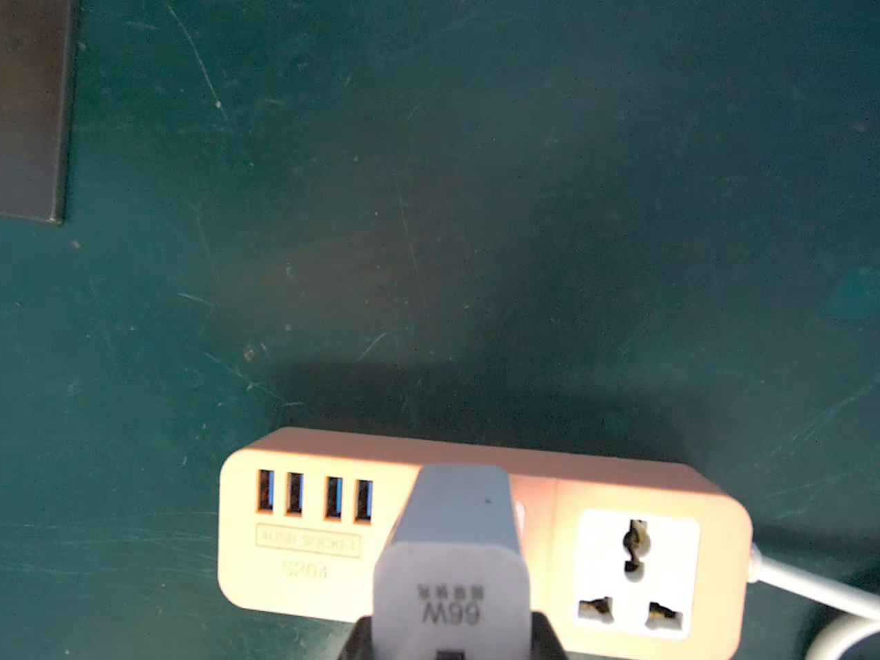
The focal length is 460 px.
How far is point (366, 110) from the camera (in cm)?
15.8
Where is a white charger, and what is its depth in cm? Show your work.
Location: (452, 611)
Edges: (373, 644), (530, 644)
Apparent size = 530 − 373 = 157 px
Physical size ≈ 2.6 cm
Distance from the camera = focal length × physical size ÷ apparent size = 460 × 2.6 ÷ 157 = 7.6 cm
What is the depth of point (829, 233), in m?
0.147
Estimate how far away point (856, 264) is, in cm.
14.7
